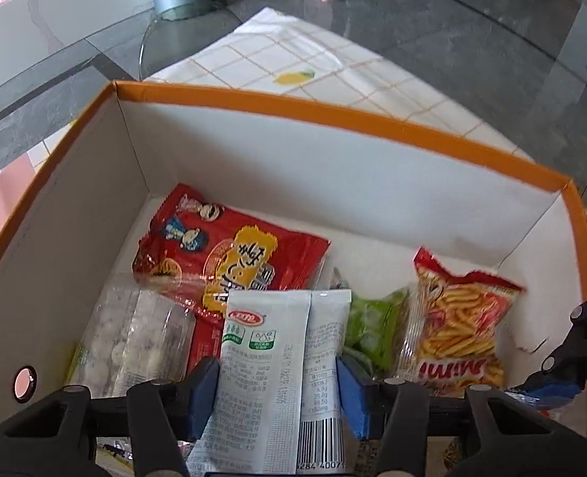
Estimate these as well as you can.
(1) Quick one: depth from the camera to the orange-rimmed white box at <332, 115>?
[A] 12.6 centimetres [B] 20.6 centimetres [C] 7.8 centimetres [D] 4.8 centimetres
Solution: B
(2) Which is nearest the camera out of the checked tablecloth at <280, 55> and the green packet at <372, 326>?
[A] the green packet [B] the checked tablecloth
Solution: A
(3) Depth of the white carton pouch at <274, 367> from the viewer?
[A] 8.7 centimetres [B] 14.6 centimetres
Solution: B
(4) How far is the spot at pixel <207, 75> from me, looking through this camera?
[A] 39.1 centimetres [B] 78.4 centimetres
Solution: A
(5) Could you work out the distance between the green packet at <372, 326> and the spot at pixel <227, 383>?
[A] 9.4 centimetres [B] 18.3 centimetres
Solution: A
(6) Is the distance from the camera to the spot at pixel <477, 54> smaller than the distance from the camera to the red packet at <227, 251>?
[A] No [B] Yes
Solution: A
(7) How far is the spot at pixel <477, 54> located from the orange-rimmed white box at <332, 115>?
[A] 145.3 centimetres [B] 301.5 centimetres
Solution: A
